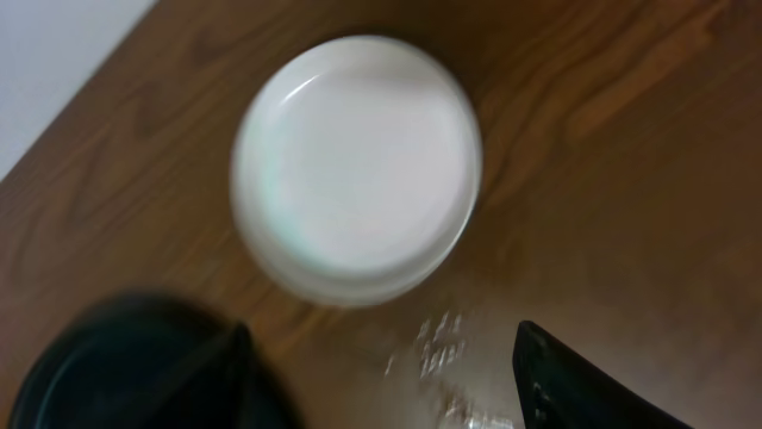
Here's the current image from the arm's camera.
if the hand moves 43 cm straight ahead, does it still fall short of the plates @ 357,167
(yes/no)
No

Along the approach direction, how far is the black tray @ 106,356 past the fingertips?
205 mm

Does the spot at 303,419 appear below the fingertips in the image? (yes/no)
Yes

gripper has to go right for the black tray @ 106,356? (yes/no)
No

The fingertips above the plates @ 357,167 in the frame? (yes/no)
No

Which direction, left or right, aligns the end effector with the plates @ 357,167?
Left

